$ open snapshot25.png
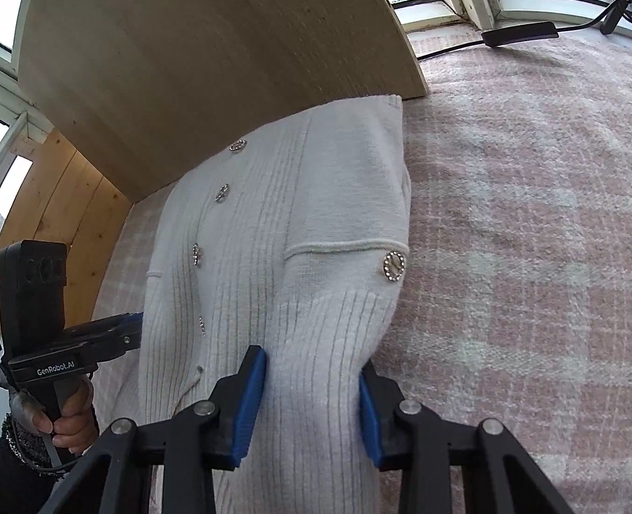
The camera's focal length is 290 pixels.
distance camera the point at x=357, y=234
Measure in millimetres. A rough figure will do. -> 111 millimetres
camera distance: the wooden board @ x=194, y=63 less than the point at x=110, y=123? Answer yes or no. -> yes
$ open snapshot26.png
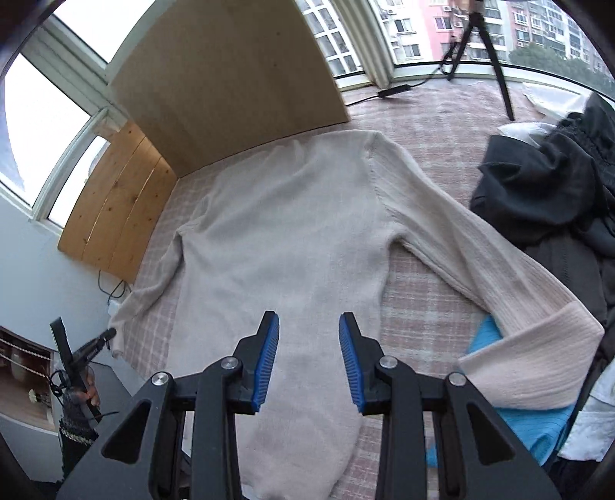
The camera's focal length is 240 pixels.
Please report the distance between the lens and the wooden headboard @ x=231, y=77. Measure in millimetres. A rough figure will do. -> 332 millimetres
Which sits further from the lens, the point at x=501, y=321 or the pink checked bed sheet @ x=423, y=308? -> the pink checked bed sheet @ x=423, y=308
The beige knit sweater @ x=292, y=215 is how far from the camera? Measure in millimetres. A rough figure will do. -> 331 millimetres
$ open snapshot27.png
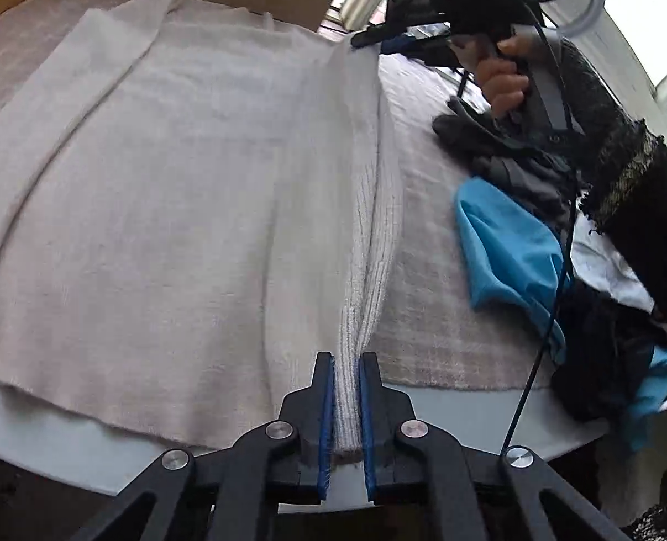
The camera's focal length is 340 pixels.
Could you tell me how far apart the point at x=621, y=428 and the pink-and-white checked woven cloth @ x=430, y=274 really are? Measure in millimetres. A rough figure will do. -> 315 millimetres
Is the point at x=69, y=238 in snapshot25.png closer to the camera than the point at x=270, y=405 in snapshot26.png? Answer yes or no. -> no
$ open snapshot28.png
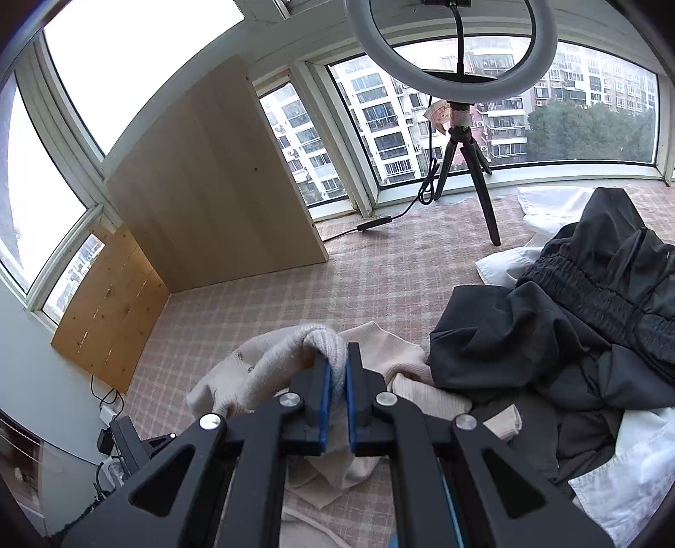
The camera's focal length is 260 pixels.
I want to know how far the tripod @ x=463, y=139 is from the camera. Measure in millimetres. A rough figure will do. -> 293 millimetres
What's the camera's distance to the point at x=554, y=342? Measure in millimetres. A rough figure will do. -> 149 millimetres
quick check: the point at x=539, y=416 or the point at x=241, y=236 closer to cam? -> the point at x=539, y=416
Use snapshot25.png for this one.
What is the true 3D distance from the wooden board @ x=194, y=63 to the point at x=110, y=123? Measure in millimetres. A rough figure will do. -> 174 millimetres
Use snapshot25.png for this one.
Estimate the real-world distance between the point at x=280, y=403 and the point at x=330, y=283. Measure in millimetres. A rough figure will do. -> 50 millimetres
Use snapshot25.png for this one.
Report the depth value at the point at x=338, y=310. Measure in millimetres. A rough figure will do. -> 104 millimetres
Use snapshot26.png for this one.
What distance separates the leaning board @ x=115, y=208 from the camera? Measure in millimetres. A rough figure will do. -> 475 millimetres
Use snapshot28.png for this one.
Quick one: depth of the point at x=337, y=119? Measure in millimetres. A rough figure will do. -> 381 millimetres
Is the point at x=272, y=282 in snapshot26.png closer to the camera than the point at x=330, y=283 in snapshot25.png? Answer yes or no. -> no
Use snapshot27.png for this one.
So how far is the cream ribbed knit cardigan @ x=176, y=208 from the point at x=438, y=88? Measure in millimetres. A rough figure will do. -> 574 millimetres
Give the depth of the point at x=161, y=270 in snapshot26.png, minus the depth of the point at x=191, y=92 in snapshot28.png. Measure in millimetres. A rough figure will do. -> 155 millimetres
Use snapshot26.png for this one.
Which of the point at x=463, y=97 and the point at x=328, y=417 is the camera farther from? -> the point at x=463, y=97
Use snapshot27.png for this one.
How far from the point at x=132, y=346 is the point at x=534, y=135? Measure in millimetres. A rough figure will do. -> 252 millimetres
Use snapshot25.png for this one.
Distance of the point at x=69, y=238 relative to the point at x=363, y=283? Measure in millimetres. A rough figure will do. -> 524 millimetres
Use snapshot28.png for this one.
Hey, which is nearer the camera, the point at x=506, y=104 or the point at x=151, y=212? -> the point at x=506, y=104
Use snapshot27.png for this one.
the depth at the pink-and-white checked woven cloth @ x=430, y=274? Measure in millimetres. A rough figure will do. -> 265 millimetres
